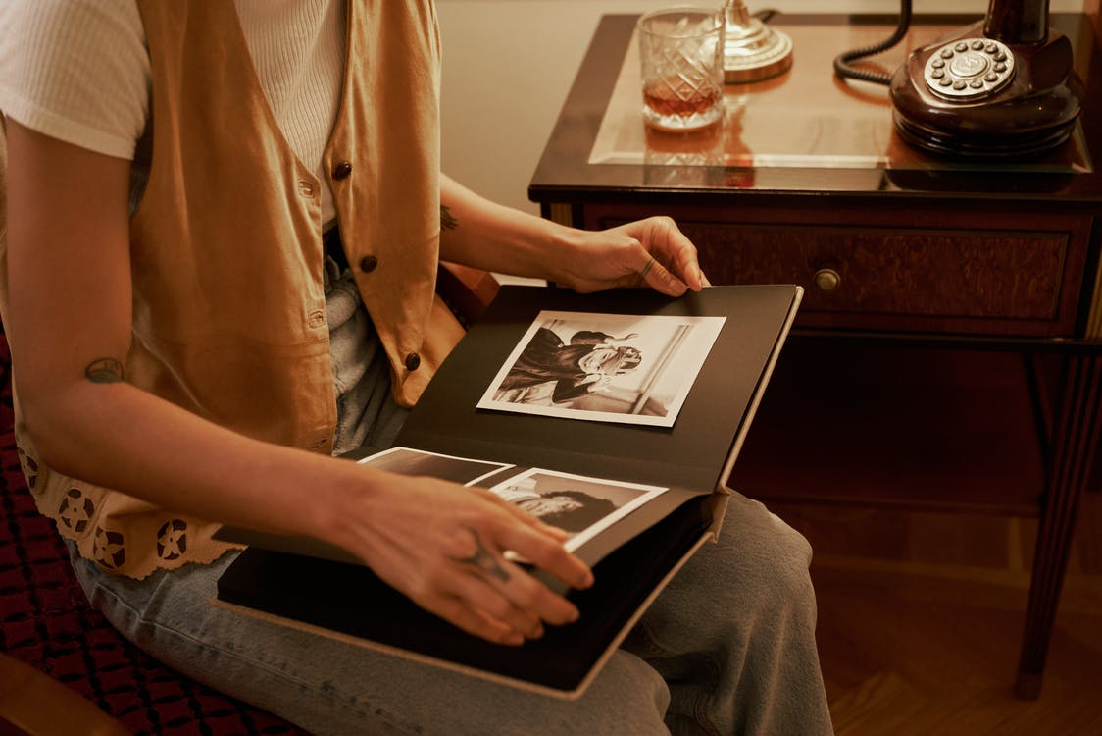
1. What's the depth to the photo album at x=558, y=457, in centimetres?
Looks like 115.0 cm.
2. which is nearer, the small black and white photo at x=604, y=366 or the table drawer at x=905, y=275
The closer one is the small black and white photo.
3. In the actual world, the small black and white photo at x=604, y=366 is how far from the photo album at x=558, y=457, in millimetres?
Just about 107 mm.
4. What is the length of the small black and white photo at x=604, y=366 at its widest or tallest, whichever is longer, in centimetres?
That's around 16.3 cm.
